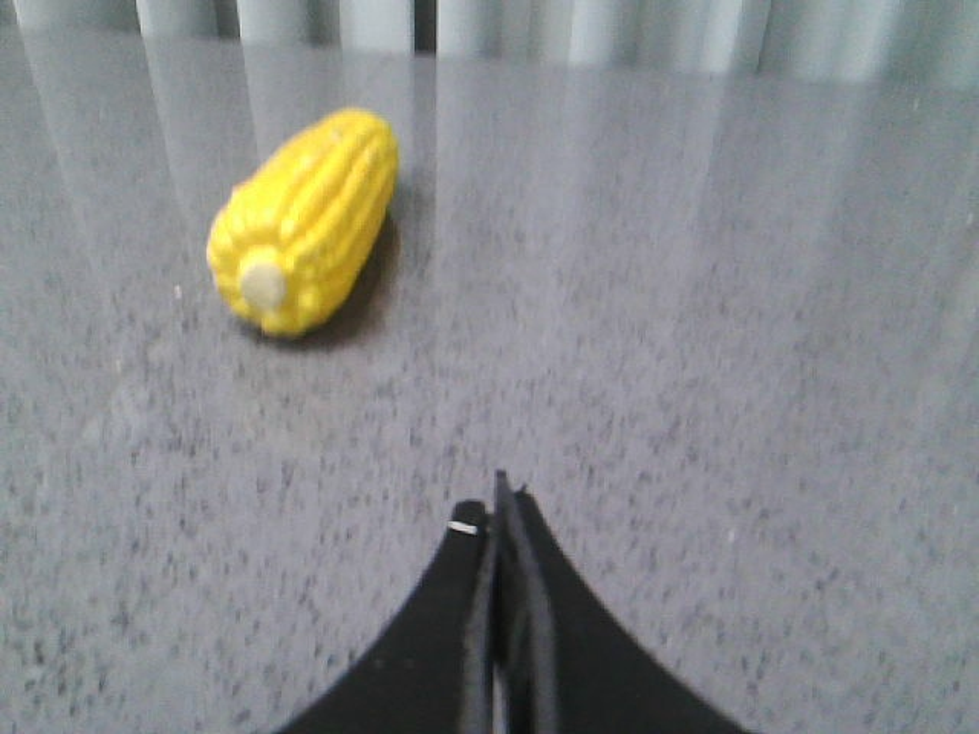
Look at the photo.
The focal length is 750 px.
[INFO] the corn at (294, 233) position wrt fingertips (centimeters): left by 6, up by 2 and forward by 14
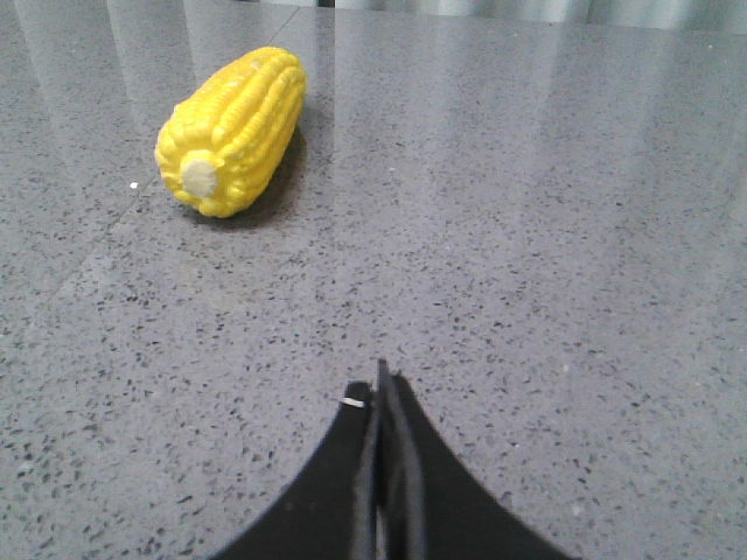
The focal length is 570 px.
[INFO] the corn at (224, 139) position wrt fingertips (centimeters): left by 6, up by 4 and forward by 14
